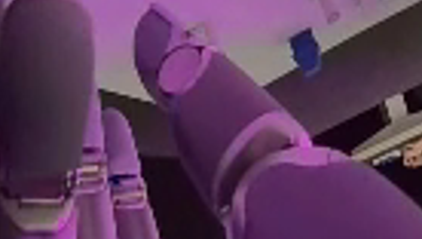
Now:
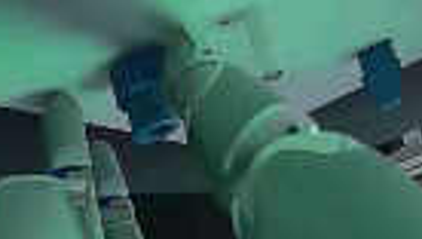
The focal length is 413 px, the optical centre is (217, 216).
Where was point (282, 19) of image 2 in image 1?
[225, 25]
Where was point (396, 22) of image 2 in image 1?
[307, 17]
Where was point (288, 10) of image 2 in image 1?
[228, 20]
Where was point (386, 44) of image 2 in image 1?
[308, 32]
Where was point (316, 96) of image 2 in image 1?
[267, 72]
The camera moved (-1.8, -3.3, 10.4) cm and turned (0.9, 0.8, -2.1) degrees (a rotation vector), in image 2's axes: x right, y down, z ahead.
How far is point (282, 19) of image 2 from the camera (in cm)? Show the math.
In image 1: (225, 25)
Lens distortion: too large to triangulate
Depth ~ 13.9 cm
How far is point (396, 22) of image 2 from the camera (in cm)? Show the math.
In image 1: (307, 17)
Lens distortion: too large to triangulate
Depth ~ 17.0 cm
